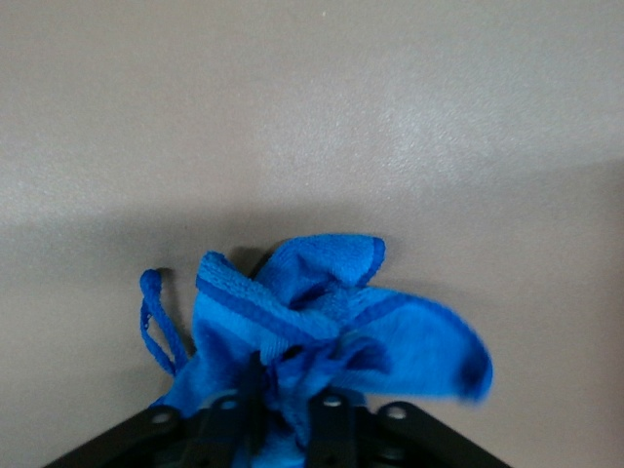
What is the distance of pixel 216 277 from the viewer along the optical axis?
13.4 cm

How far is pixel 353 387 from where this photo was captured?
14.2cm

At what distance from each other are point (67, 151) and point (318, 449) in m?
0.138

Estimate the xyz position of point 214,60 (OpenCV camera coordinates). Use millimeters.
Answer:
(-38, -66, 141)

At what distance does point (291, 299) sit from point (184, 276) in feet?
0.148

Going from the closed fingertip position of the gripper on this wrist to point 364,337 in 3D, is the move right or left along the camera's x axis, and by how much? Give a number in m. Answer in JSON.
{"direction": "right", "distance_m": 0.029}

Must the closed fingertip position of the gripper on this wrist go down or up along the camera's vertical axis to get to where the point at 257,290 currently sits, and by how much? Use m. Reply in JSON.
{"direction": "up", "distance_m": 0.040}

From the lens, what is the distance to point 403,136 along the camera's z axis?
0.146m

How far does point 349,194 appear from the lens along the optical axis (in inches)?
5.86

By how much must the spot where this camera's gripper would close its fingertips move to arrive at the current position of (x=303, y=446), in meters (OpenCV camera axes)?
(0.007, 0.009, -0.042)

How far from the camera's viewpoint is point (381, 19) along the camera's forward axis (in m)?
0.141

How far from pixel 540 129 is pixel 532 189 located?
0.078ft

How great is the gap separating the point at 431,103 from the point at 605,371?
0.138 m

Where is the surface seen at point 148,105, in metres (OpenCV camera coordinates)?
(-0.063, -0.049, 0.143)

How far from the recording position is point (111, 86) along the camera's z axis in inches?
5.56

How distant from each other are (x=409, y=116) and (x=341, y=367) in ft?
0.319

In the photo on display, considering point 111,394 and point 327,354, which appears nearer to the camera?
point 327,354

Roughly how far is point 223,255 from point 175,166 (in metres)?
0.040

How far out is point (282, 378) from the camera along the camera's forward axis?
0.413 ft

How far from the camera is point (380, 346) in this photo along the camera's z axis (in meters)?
0.142

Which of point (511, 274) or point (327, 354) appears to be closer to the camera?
point (327, 354)

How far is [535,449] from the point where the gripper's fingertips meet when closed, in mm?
115

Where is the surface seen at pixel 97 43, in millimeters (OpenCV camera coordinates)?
(-81, -72, 139)

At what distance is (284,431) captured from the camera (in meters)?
0.125
